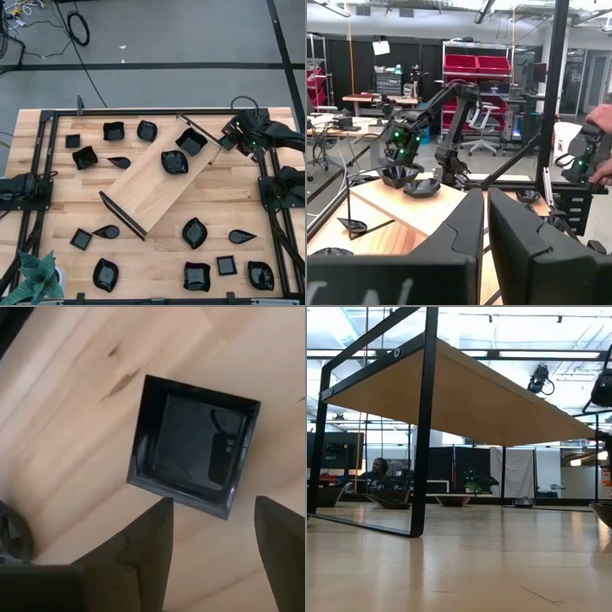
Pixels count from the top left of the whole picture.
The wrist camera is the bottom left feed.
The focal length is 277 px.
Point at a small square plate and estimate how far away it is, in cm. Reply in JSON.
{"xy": [192, 446], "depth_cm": 15.2}
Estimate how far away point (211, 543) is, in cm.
16.5
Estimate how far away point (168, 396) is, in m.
0.151
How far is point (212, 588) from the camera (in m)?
0.170
